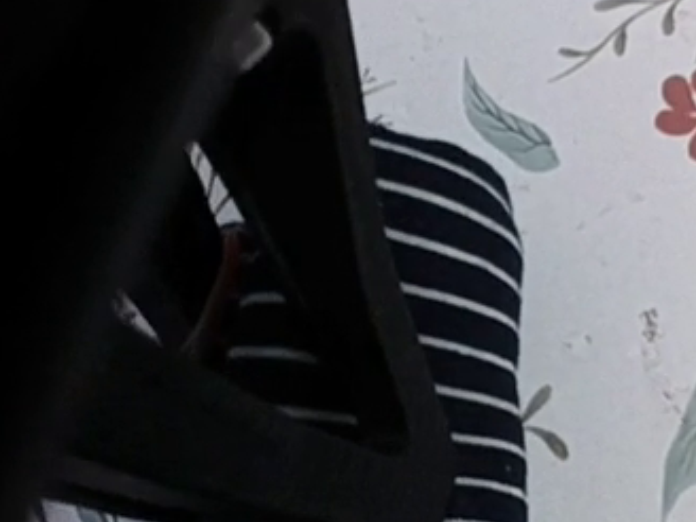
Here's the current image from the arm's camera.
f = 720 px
Any idea how far the surface at (x=283, y=461) is from the surface at (x=334, y=130) in inches? Answer: 1.3
From the camera, how far is the surface at (x=334, y=130) in inches? Answer: 2.9
Estimate, in the real 3D scene, the distance from the surface at (x=620, y=448) to the surface at (x=660, y=274). Measure in inches. Answer: 1.2
Please report how much more distance separates the camera from the surface at (x=590, y=387) than from the surface at (x=283, y=461). Measure in inches. Answer: 2.0
